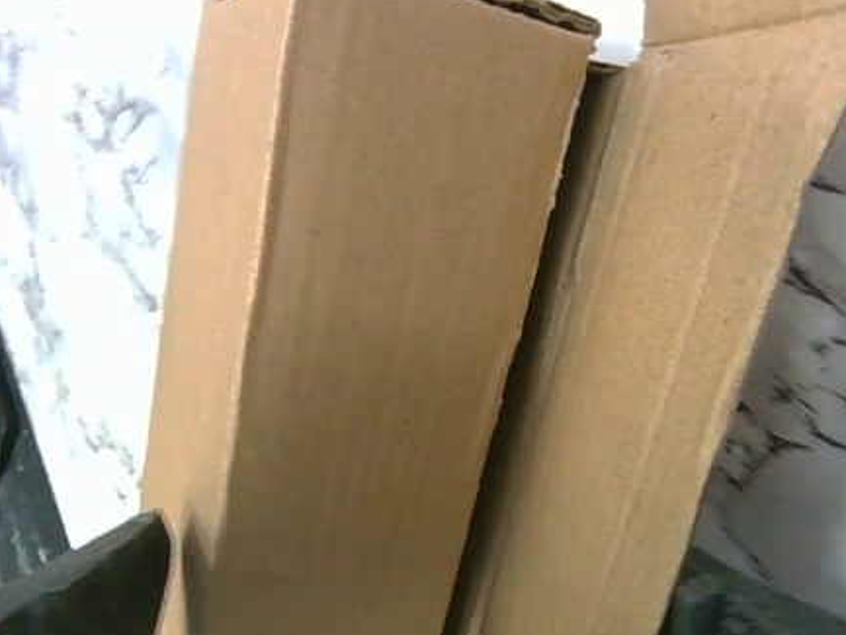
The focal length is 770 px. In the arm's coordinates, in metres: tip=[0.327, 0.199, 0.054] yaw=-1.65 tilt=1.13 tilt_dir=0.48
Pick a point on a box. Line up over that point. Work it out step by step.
Box: at (381, 112)
Where the gripper would land: (382, 527)
Error right in the picture ≈ 0.033 m
Error up in the picture ≈ 0.062 m
Picture right, in the arm's axes = (cos(yaw), sin(yaw)) = (cos(-1.65), sin(-1.65)) = (-0.079, -0.997)
Picture up, in the arm's axes = (-sin(yaw), cos(yaw)) = (0.997, -0.079)
Move = error right × picture right + error up × picture up = 0.033 × (-0.079, -0.997) + 0.062 × (0.997, -0.079) = (0.059, -0.038) m
Target = tip + move = (0.327, 0.199) + (0.059, -0.038) = (0.386, 0.161) m
Length of the move = √(0.059² + (-0.038)²) = 0.070 m
Lined up before the move (within 0.02 m)? 0.070 ≥ 0.02, so no
